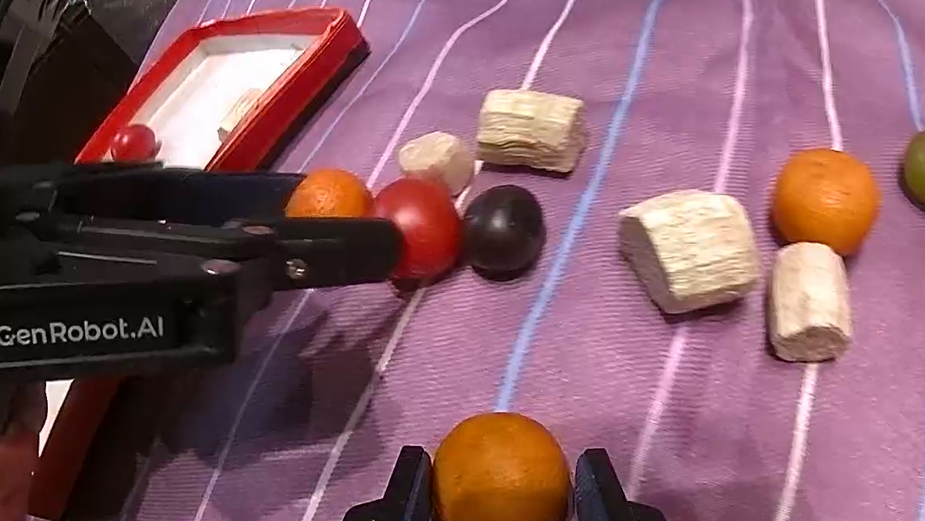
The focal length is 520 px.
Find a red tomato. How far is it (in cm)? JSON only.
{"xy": [420, 208], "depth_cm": 15.5}
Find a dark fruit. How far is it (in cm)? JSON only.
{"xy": [504, 223], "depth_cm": 15.0}
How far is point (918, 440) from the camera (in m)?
0.106
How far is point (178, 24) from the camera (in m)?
0.339
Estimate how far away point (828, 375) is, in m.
0.122
